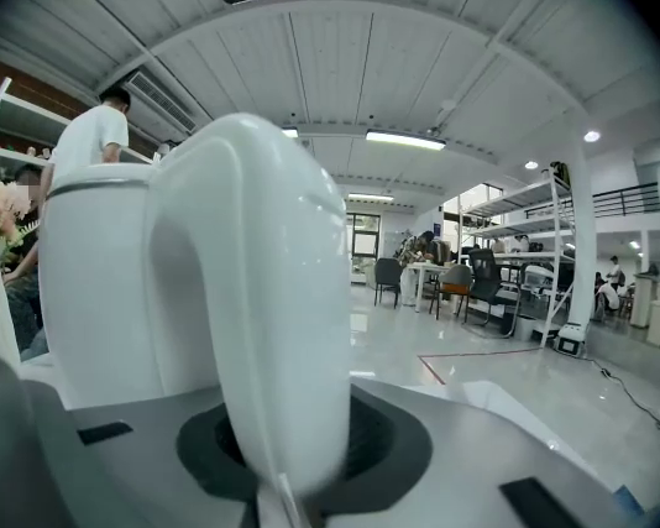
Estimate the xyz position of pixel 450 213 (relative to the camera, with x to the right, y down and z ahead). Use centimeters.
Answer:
(365.9, -157.8, 522.0)

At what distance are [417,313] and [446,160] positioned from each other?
10.250 ft

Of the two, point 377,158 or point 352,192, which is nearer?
point 377,158

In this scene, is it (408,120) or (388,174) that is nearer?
(408,120)

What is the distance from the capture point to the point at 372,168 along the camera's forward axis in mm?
4182

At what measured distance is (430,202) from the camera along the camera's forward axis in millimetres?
5186

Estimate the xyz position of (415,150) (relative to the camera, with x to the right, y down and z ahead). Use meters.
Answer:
(1.676, -2.204, 3.254)

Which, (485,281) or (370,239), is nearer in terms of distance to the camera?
(485,281)

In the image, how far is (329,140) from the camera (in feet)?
10.559

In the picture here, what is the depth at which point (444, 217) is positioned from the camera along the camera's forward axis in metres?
5.368

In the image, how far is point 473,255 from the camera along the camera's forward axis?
7.012 ft

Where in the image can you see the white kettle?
[120,291]

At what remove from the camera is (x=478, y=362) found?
121.9 centimetres

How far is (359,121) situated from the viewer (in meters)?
2.663

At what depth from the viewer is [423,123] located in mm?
2475

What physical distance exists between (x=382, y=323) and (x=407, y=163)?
3.468 metres

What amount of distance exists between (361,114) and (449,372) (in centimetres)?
335.9

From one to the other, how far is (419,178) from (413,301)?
3.057 m
